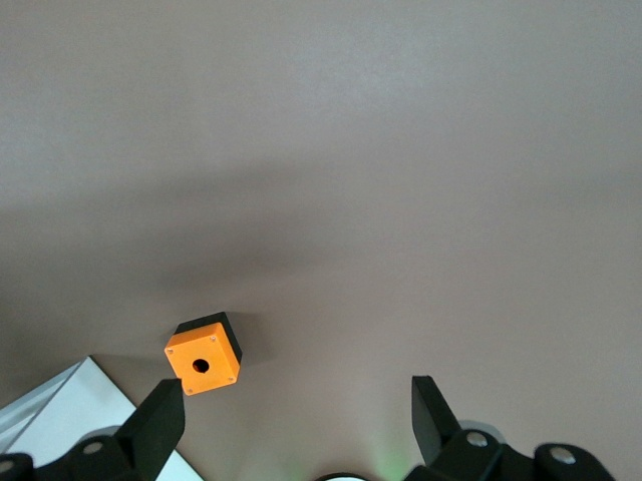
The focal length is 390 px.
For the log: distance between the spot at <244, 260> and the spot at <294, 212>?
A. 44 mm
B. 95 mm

B

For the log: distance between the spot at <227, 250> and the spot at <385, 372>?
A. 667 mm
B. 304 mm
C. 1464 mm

B

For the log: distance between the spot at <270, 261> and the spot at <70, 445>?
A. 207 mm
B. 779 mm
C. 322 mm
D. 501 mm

C

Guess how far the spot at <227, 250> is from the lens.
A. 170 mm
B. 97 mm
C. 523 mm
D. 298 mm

C

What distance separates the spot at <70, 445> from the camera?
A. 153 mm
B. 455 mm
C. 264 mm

B

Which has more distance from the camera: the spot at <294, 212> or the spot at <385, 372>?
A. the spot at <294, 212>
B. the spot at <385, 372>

B

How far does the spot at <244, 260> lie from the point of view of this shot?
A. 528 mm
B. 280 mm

A

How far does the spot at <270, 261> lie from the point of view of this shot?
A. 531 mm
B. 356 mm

A

